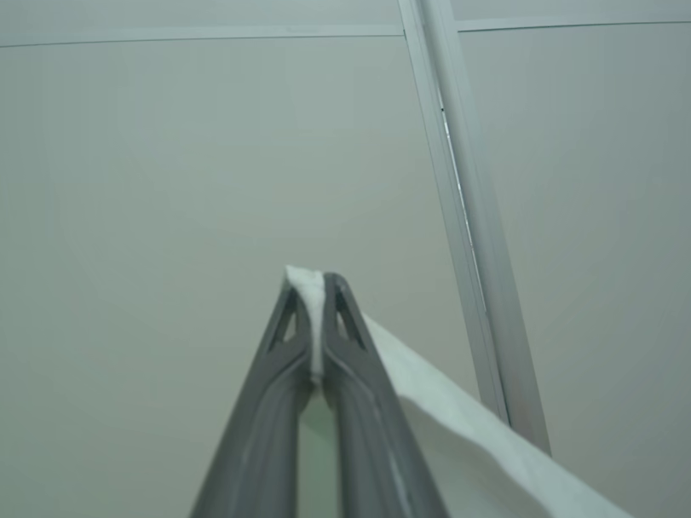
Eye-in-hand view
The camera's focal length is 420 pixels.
From the camera, how far is the metal post at pixel column 472, row 221?
Options: 10.9 inches | 20.9 inches
Answer:
20.9 inches
In the actual world, the spot at column 77, row 191 is how far from the metal post at pixel column 472, row 221?
Options: 28.6 inches | 18.7 inches
Answer:
18.7 inches
Which is closer to the camera if you compare the spot at column 190, row 488 and the spot at column 569, row 135?
Options: the spot at column 569, row 135 | the spot at column 190, row 488
Answer:
the spot at column 190, row 488
So how far away from us is the spot at column 418, row 80 in this picture?
Options: 92.0 inches | 10.7 inches | 22.0 inches | 44.9 inches
Answer:
22.0 inches
how far away is the spot at column 77, row 191 from the camera in this shot
Options: 12.5 inches | 18.2 inches
Answer:
18.2 inches
So how far away from us is the spot at column 324, row 248 in this picture?
Options: 19.4 inches | 33.4 inches | 57.3 inches | 98.4 inches
Answer:
19.4 inches
Estimate how far from the lens the spot at column 16, row 294 is.
Options: 16.9 inches | 10.5 inches
Answer:
16.9 inches
